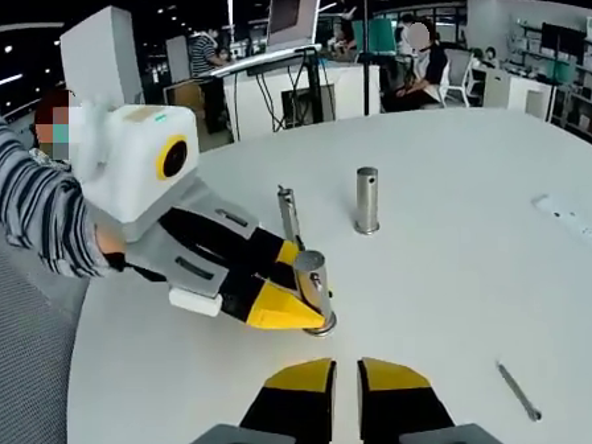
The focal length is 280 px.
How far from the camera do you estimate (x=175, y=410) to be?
0.484 feet

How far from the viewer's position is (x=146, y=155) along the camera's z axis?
0.409 feet

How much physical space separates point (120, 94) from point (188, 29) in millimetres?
1689

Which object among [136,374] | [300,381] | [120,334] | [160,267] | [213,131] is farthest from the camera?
[213,131]

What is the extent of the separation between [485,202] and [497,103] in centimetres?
339.7

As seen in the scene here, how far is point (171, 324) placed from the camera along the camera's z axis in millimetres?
211

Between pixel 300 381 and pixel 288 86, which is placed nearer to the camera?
pixel 300 381

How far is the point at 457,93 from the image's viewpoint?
209.4 centimetres

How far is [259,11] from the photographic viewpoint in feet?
12.119

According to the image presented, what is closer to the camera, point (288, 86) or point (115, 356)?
point (115, 356)

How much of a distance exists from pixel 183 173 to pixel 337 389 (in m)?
0.166

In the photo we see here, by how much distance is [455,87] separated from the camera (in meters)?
2.031

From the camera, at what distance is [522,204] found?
272 millimetres

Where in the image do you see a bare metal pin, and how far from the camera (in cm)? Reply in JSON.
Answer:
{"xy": [368, 197], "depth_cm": 24.8}

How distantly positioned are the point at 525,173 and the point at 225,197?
18.35 inches

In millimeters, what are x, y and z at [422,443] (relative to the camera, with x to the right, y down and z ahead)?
(27, 51, 44)

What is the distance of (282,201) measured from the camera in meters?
0.232

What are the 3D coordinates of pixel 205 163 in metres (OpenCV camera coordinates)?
(-0.171, -0.111, 0.500)

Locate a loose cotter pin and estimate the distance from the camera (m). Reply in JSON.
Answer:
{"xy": [518, 391], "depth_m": 0.113}
